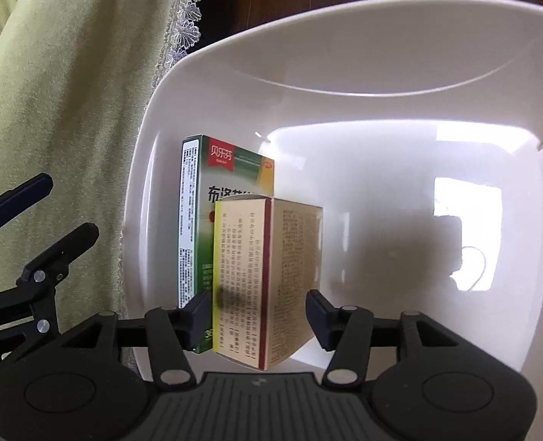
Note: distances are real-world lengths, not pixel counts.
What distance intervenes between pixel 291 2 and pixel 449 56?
477 mm

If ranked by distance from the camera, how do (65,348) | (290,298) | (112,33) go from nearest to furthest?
(65,348)
(290,298)
(112,33)

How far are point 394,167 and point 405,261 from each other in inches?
2.65

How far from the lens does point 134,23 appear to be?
30.2 cm

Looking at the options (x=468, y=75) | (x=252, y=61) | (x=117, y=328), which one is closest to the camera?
(x=117, y=328)

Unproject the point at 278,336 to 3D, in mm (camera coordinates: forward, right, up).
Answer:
(169, 5, -72)

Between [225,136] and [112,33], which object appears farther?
[112,33]

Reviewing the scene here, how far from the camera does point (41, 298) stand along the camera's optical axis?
4.18 inches

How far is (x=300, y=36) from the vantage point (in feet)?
0.402

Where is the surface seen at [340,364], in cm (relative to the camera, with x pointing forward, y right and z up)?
(6.2, 1.7, -3.5)

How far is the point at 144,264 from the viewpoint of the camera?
0.179 m

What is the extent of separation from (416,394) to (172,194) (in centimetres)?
18.0

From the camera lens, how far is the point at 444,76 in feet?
0.408

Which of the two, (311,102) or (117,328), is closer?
(117,328)

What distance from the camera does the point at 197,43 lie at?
1.339 feet

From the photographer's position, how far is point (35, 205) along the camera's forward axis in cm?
23.1

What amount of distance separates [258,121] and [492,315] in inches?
9.07

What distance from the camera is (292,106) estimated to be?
0.197 meters

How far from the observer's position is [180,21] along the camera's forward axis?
1.189 ft

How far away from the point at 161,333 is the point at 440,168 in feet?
0.627

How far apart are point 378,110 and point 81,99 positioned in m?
0.316

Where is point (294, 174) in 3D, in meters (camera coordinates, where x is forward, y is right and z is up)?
(0.234, 0.019, 0.038)

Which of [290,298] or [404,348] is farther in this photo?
[290,298]
